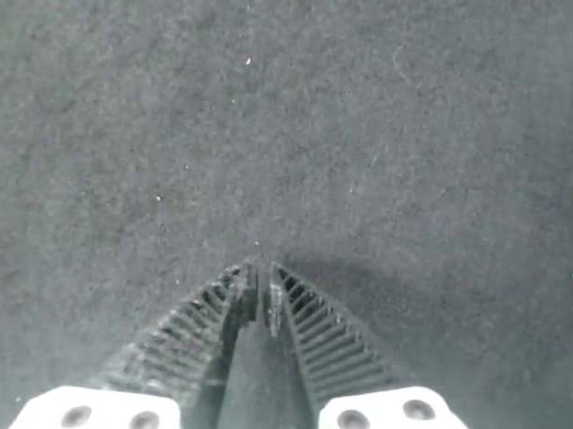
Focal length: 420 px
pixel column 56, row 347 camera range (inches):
5.3
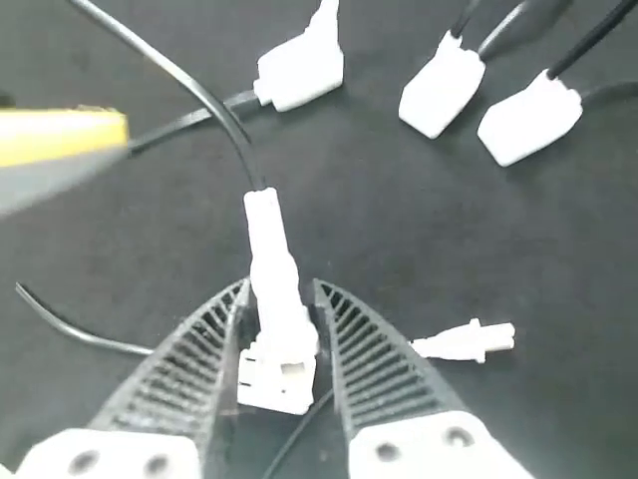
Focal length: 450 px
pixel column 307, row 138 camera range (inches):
11.2
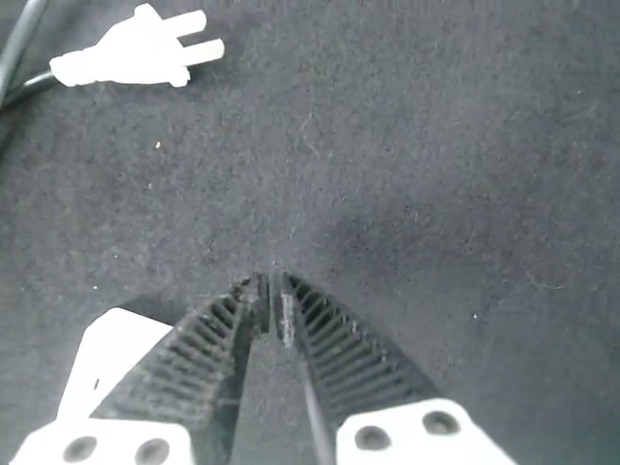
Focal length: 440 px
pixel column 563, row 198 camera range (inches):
6.1
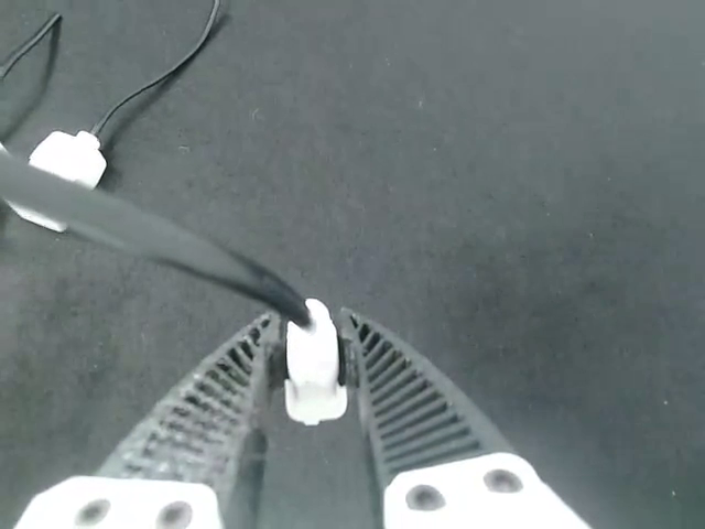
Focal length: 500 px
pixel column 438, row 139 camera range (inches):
11.5
